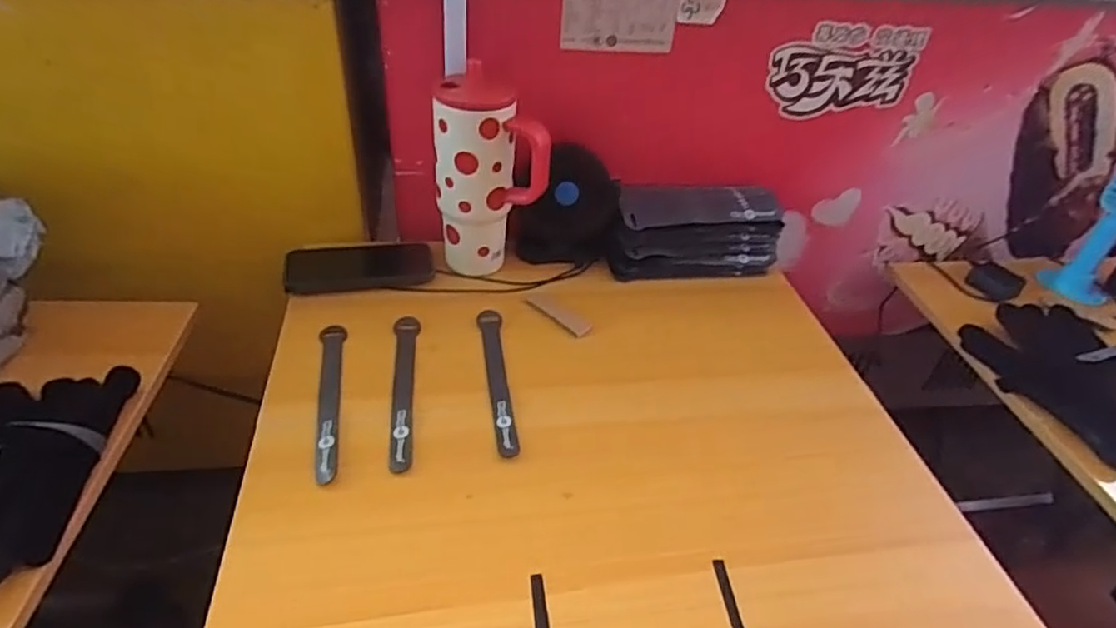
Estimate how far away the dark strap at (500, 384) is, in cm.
63.1
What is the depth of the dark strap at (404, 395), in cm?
61.3
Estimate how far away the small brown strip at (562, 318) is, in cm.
71.5
